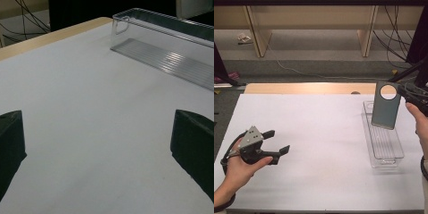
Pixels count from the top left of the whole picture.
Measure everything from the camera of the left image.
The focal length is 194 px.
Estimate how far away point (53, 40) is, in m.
0.526
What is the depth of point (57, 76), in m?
0.360
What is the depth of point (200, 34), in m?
0.366
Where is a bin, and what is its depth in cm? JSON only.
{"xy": [189, 46], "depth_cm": 36.2}
